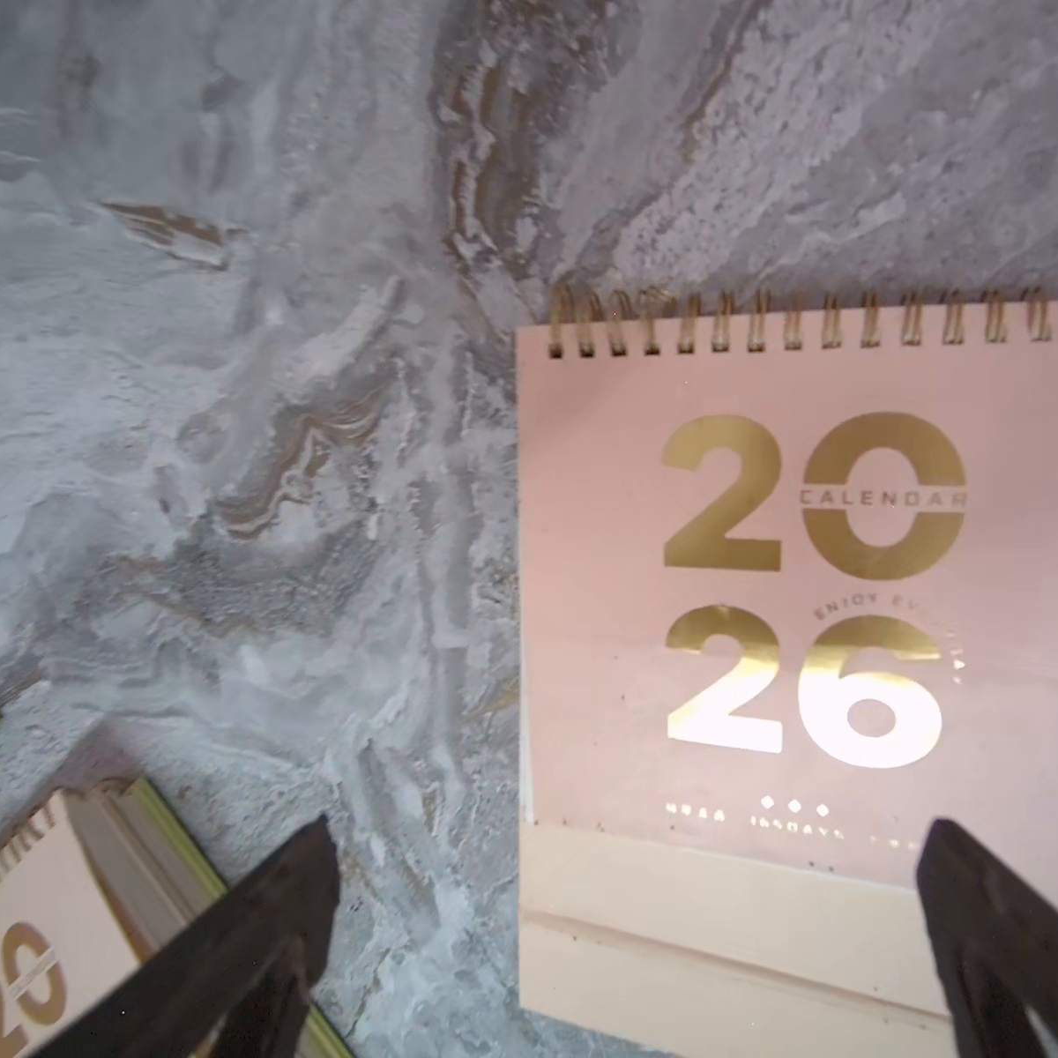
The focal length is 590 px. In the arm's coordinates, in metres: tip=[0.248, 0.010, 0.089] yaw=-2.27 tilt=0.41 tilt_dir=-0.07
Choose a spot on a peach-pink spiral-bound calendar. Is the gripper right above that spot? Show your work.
Peach-pink spiral-bound calendar: at (851, 516)
Spot straight below the gripper: (684, 687)
Gap right in the picture: about 0.040 m
Gap up in the picture: about 0.044 m
Picture right, in the arm's axes = (cos(yaw), sin(yaw)) = (cos(-2.27), sin(-2.27)) = (-0.644, -0.765)
Picture up, in the arm's axes = (-sin(yaw), cos(yaw)) = (0.765, -0.644)
Move = gap right * picture right + gap up * picture up = 0.040 * (-0.644, -0.765) + 0.044 * (0.765, -0.644) = (0.008, -0.059) m
Target = tip + move = (0.248, 0.010) + (0.008, -0.059) = (0.256, -0.049) m
Distance to move = sqrt(0.008^2 + (-0.059)^2) = 0.060 m
Lined up (within 0.02 m)? 0.060 >= 0.02, so no
